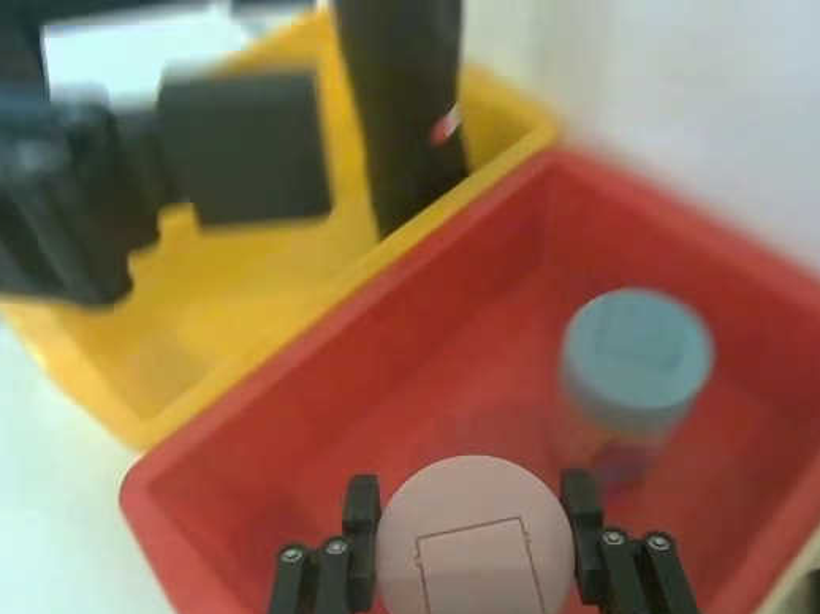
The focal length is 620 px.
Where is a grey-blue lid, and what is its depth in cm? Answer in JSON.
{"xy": [638, 348], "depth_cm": 21.3}
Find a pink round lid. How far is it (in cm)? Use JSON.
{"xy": [472, 534], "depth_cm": 14.0}
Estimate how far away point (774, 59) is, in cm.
21.9
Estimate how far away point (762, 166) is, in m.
0.249
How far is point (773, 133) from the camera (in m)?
0.237
